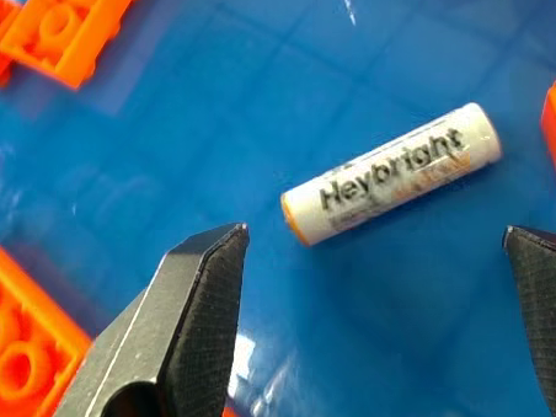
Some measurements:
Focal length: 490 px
Q: i wonder if the silver battery is wider than 2.9 cm
[A] Yes
[B] No
A: B
Q: What's the camera's distance to the silver battery?
[A] 11 cm
[B] 6 cm
A: A
Q: how long the silver battery is?
[A] 3 cm
[B] 5 cm
A: B
